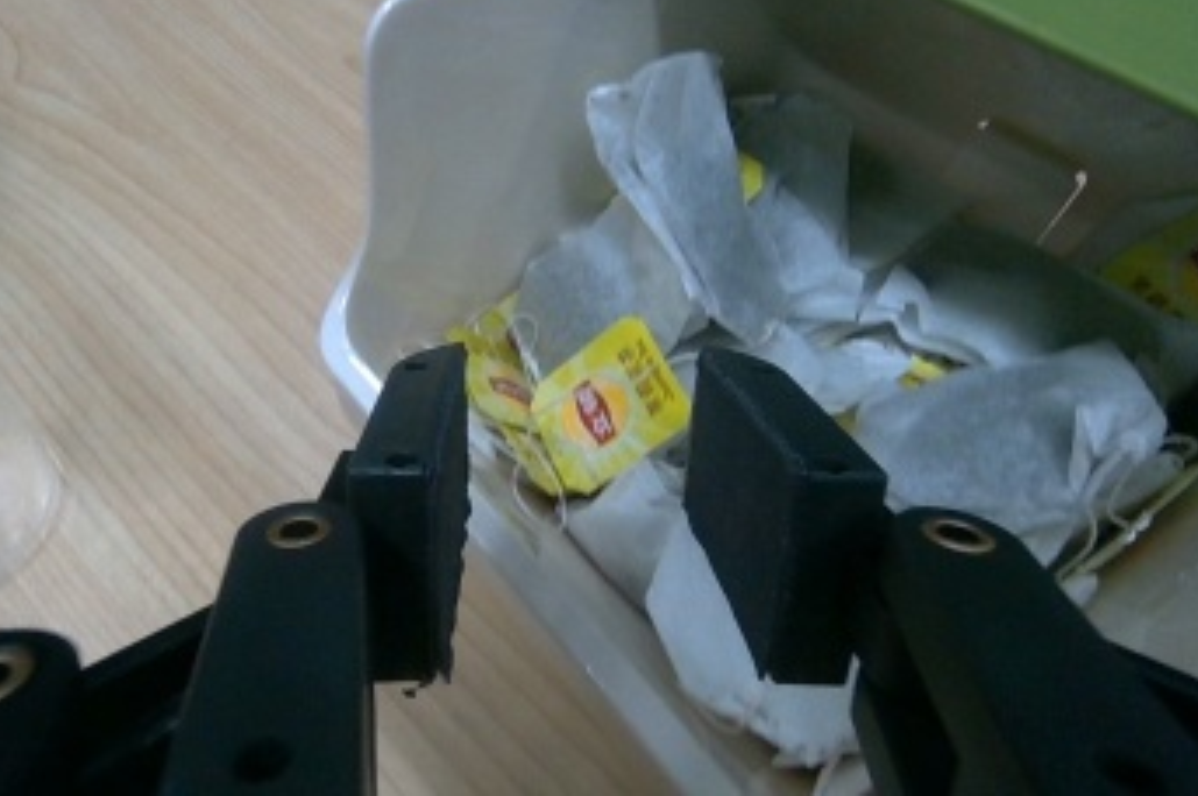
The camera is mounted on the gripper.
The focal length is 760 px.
**Find the true width of the yellow tea bag tag at 612,403. Use mm. Answer in JSON.**
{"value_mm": 30}

